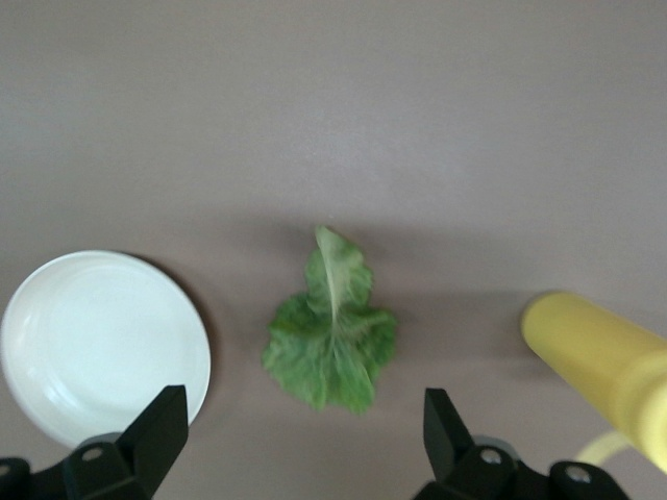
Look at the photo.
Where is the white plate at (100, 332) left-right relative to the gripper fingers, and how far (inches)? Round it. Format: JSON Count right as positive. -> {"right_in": -8}
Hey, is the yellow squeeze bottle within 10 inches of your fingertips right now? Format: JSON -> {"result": true}
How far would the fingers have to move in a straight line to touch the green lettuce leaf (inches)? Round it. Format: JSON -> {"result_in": 8}
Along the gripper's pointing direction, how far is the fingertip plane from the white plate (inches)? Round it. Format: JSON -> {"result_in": 9}
